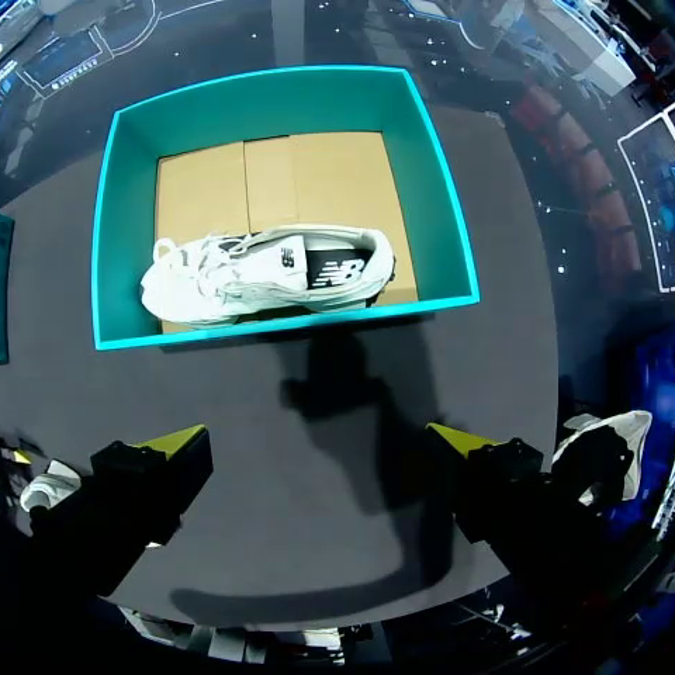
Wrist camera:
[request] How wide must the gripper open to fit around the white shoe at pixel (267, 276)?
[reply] 0.078 m
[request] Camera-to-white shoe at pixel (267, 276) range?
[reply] 0.274 m
